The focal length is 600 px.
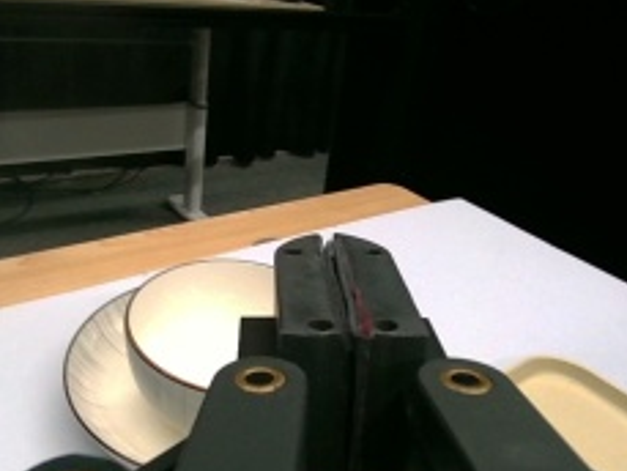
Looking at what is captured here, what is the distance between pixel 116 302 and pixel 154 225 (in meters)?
1.577

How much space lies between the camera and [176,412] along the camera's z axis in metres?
0.271

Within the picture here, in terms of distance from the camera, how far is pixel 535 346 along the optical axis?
45.8cm

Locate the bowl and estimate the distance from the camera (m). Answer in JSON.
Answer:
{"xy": [187, 321], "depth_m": 0.336}

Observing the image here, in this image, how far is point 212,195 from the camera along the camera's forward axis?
7.115 feet

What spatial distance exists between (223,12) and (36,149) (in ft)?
2.410

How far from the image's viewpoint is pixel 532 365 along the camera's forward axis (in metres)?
0.414

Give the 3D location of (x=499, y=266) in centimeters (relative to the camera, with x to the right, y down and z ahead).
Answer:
(17.0, 3.0, 56.2)

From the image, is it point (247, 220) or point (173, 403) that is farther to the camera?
point (247, 220)

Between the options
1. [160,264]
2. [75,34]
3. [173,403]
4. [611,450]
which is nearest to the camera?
[173,403]

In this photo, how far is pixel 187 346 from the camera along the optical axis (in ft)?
1.088

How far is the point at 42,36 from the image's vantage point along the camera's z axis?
1.514 metres

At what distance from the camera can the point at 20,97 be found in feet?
5.075

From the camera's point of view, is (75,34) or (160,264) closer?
(160,264)

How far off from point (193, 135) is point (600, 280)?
142.5cm

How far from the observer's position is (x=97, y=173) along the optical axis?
2182 mm

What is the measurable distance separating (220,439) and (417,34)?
4.599ft

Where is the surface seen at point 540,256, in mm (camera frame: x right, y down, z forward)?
(220, 21, 596)
